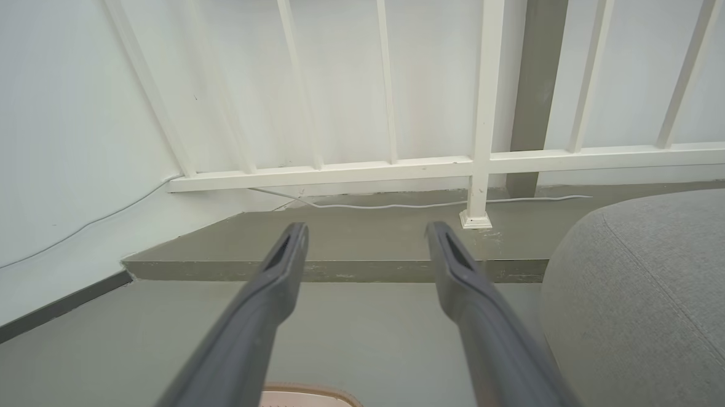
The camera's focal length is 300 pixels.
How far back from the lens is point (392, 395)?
514 mm.

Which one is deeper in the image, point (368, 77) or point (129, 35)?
Point (368, 77).

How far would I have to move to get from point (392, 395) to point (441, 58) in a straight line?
801 mm.

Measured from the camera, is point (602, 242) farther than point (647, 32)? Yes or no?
No.

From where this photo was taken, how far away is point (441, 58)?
816 mm.

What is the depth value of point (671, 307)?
261 mm.

